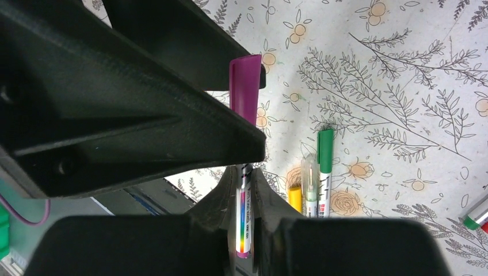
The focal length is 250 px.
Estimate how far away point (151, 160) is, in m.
0.096
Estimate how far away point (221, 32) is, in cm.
12.2
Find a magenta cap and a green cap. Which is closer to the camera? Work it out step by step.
Magenta cap: at (244, 70), depth ≈ 11.0 cm
Green cap: at (326, 134), depth ≈ 22.1 cm
Comparison: 11.0 < 22.1
Answer: magenta cap
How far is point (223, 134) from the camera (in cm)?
8.8
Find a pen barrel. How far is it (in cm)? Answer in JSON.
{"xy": [243, 191], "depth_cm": 12.9}
